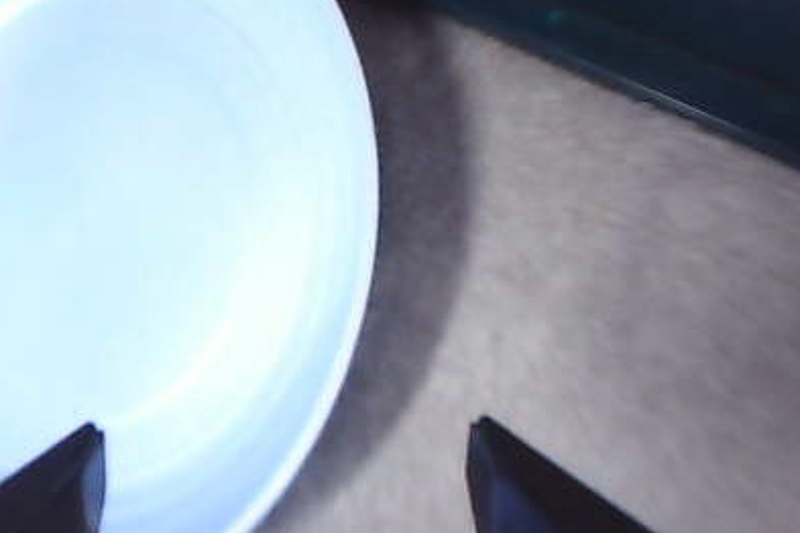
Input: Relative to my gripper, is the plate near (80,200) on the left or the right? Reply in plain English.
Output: To center on the plate, the arm must translate left.
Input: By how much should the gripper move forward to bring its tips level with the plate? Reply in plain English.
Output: For the fingertips to be even with the plate, the arm must advance 0.147m.
